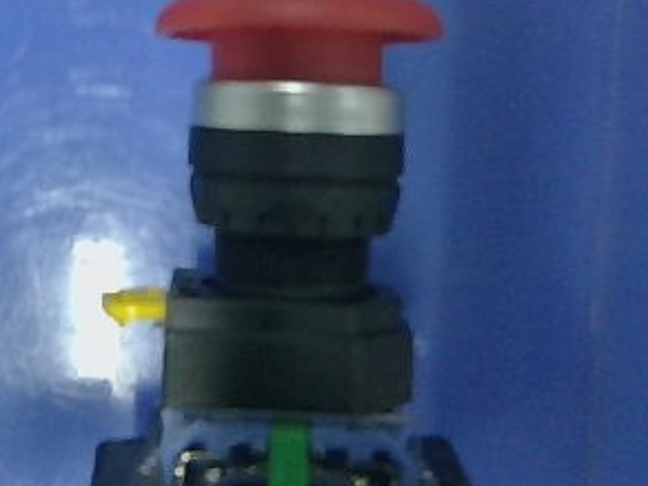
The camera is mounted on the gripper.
[request] How far back from the lens is the point at <513, 118>? Use cm.
[reply] 18.0 cm
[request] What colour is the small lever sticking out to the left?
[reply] Bright yellow
[request] Please determine how far apart the point at <149, 165> and the button near <298, 174> are. Use cm.
[reply] 5.2 cm
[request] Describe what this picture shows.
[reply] A red mushroom-shaped push button with a silver collar and a black body sits against a shiny blue surface, with a yellow lever on its left side and a green part at the bottom.
[request] Which is closer: the button near <298, 174>, the point at <542, 94>?
[reply] the button near <298, 174>
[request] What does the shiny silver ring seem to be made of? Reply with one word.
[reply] Metal
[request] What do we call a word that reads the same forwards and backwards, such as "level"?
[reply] A word that reads the same in both directions is called a palindrome.
[request] Work out how much farther the point at <149, 165> lies from the camera than the point at <362, 484> does. Use cm.
[reply] 3.8 cm
